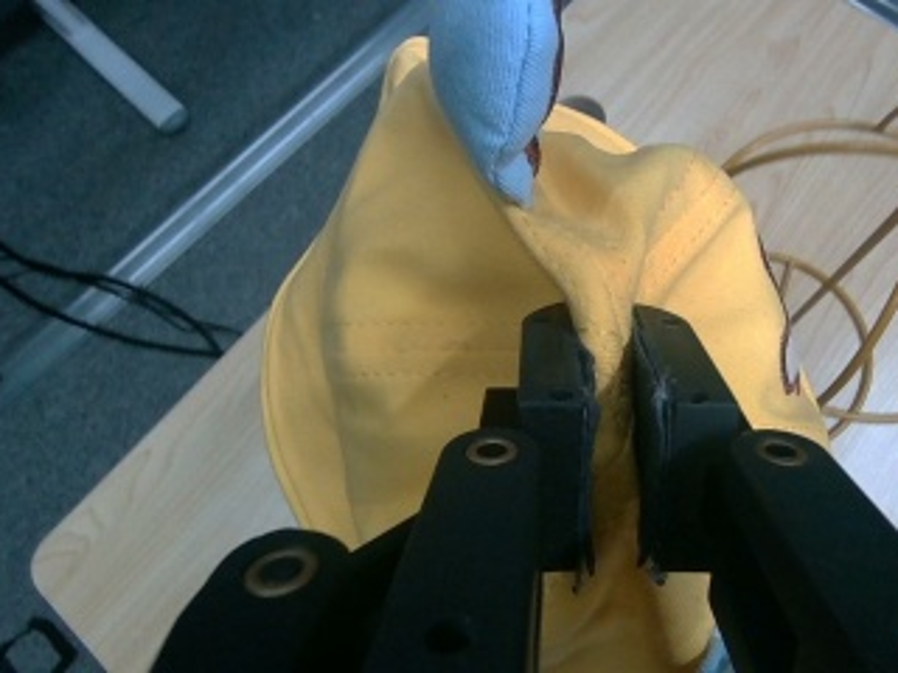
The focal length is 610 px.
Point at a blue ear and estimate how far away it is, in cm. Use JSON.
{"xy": [492, 35], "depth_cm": 8.9}
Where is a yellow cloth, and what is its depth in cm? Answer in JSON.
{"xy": [433, 262], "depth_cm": 14.0}
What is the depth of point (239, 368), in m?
0.48
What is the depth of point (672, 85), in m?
0.54
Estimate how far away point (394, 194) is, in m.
0.15
